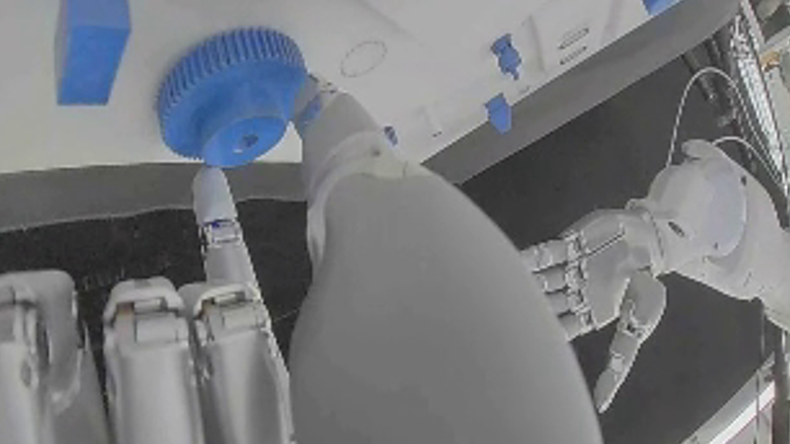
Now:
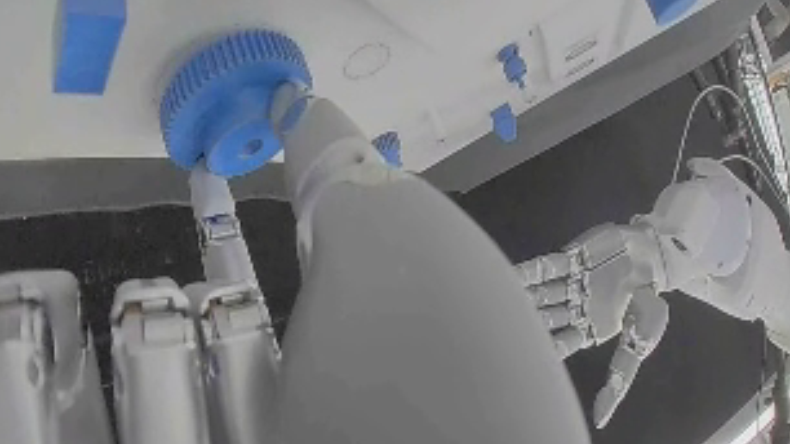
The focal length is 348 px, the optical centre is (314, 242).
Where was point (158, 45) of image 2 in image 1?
[158, 52]
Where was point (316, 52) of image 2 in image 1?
[313, 51]
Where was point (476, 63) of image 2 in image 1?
[470, 56]
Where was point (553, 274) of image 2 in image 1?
[551, 262]
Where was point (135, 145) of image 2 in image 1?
[137, 152]
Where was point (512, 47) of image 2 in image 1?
[506, 39]
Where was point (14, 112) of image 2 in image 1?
[15, 124]
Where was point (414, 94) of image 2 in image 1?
[410, 89]
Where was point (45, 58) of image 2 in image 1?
[45, 69]
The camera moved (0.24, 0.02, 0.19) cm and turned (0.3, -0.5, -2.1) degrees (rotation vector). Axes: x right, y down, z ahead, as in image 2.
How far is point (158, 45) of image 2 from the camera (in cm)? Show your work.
Same point in image 1: (158, 52)
Lens distortion: too large to triangulate
Estimated depth ≈ 9.9 cm
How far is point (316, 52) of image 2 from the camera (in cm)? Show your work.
Same point in image 1: (313, 51)
Lens distortion: too large to triangulate
Estimated depth ≈ 13.1 cm
